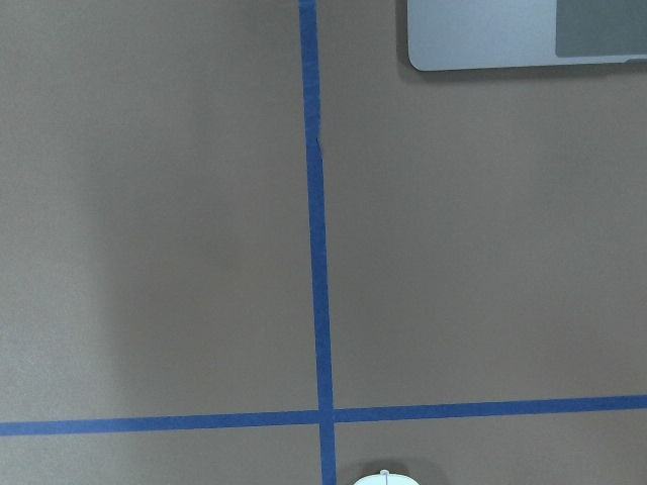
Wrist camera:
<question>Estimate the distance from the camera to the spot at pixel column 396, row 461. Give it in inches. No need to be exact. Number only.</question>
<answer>13</answer>
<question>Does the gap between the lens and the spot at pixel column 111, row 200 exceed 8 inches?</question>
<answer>yes</answer>
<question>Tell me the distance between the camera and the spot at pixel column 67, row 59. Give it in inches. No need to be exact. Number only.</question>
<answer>11</answer>
